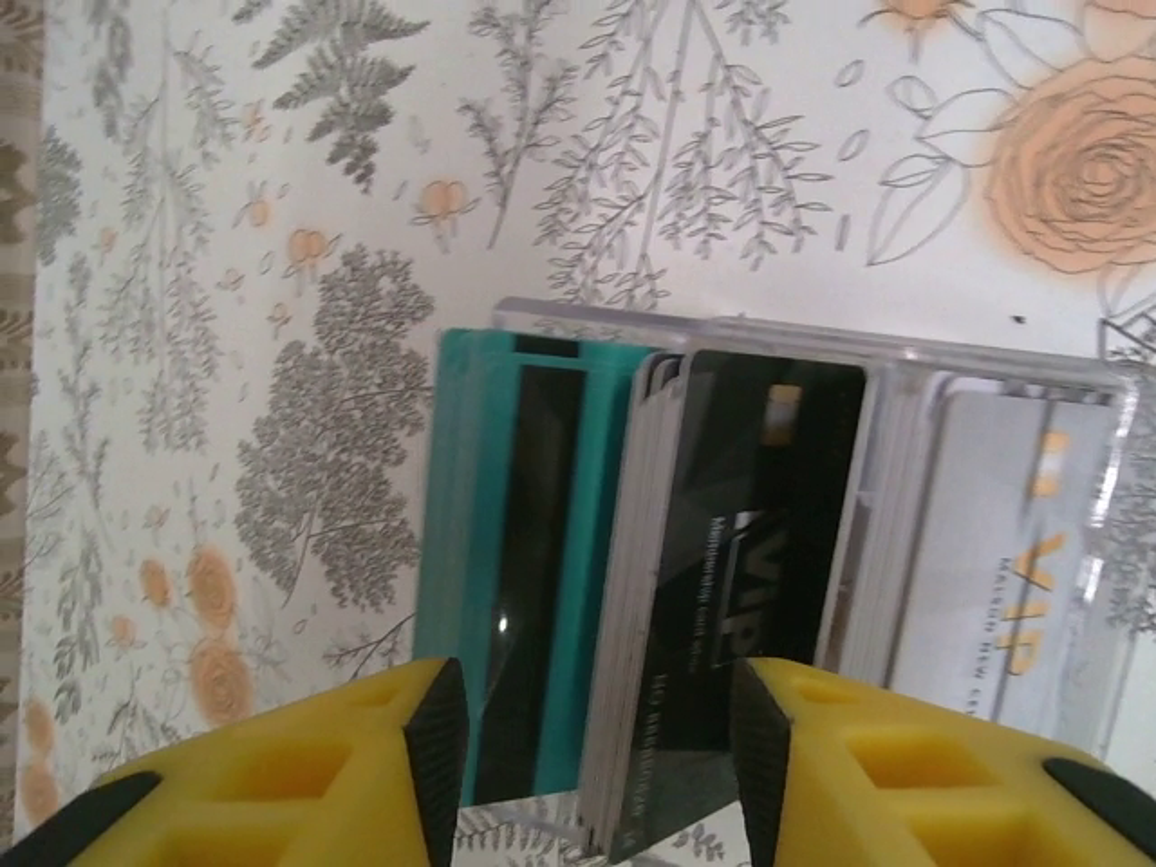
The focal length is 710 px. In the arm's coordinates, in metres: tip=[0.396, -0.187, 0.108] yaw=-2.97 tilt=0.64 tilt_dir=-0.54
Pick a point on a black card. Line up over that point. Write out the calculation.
Black card: at (759, 524)
Spot straight below the gripper: (671, 636)
Gap right in the image ≈ 0.010 m
Gap up in the image ≈ 0.018 m
Image right, in the arm's axes = (cos(yaw), sin(yaw)) = (cos(-2.97), sin(-2.97)) = (-0.985, -0.171)
Image up, in the arm's axes = (-sin(yaw), cos(yaw)) = (0.171, -0.985)
Move = gap right * image right + gap up * image up = 0.010 * (-0.985, -0.171) + 0.018 * (0.171, -0.985) = (-0.007, -0.019) m
Target = tip + move = (0.396, -0.187) + (-0.007, -0.019) = (0.389, -0.206) m
Length of the move = sqrt((-0.007)^2 + (-0.019)^2) = 0.02025 m
Lined up before moving (within 0.02 m)? 0.02025 >= 0.02, so no
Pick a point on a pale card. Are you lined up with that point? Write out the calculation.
Pale card: at (1012, 544)
Spot straight below the gripper: (671, 636)
Gap right in the image ≈ 0.048 m
Gap up in the image ≈ 0.014 m
Image right, in the arm's axes = (cos(yaw), sin(yaw)) = (cos(-2.97), sin(-2.97)) = (-0.985, -0.171)
Image up, in the arm's axes = (-sin(yaw), cos(yaw)) = (0.171, -0.985)
Move = gap right * image right + gap up * image up = 0.048 * (-0.985, -0.171) + 0.014 * (0.171, -0.985) = (-0.045, -0.022) m
Target = tip + move = (0.396, -0.187) + (-0.045, -0.022) = (0.351, -0.209) m
Length of the move = sqrt((-0.045)^2 + (-0.022)^2) = 0.050 m
Lined up (within 0.02 m)? 0.050 >= 0.02, so no
